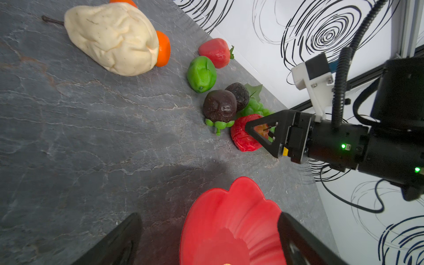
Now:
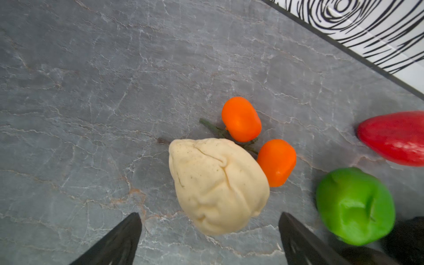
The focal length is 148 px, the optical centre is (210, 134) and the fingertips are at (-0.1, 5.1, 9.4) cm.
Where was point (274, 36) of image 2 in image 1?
out of view
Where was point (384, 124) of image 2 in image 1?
[207, 44]
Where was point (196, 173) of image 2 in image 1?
[106, 13]
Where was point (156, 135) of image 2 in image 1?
[36, 14]
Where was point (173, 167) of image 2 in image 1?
[79, 22]
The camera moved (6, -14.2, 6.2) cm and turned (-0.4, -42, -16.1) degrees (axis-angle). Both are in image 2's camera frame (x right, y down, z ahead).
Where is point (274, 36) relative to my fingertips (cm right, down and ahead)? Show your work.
Match in image 1: out of view, so can't triangulate
Depth by eye ≈ 20.7 cm
Right of the camera ≈ 8.9 cm
Down from the camera ≈ -12.9 cm
Offset = (right, down, depth) - fingertips = (8.9, -12.9, 20.7) - (-0.1, 5.1, 9.4) = (9.0, -18.0, 11.3) cm
Between the fingers? no
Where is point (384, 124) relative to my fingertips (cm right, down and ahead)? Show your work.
Match in image 1: (207, 44)
Lens distortion: small, but non-square pixels can throw off triangulation
Depth by eye ≈ 17.1 cm
Right of the camera = (x - centre x) · depth / focal length = (384 - 210) · 17.1 / 148 = 20.1 cm
Down from the camera = (y - centre y) · depth / focal length = (124 - 134) · 17.1 / 148 = -1.2 cm
Offset = (right, down, depth) - fingertips = (20.1, -1.2, 17.1) - (-0.1, 5.1, 9.4) = (20.2, -6.3, 7.7) cm
Between the fingers? no
